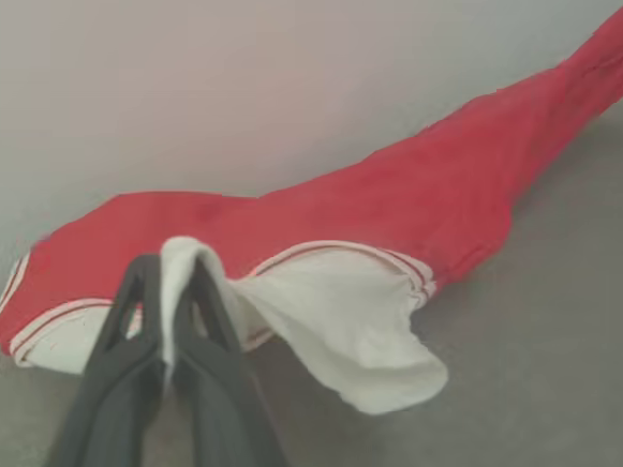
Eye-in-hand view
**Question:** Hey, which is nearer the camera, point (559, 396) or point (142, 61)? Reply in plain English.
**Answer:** Going with point (559, 396).

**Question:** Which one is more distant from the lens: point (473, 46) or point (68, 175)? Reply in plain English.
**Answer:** Point (473, 46), by depth.

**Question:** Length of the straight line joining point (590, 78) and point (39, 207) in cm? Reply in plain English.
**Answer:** They're about 40.5 centimeters apart.

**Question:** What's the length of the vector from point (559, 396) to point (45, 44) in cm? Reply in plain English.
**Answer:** Roughly 37.4 centimeters in a straight line.

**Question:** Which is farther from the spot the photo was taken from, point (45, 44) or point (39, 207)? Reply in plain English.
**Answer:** Point (39, 207), it's more distant.

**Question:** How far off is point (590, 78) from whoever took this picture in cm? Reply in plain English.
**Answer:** The camera is 36.2 centimeters from point (590, 78).

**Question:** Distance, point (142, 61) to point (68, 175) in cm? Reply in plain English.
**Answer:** It's about 11.3 centimeters.

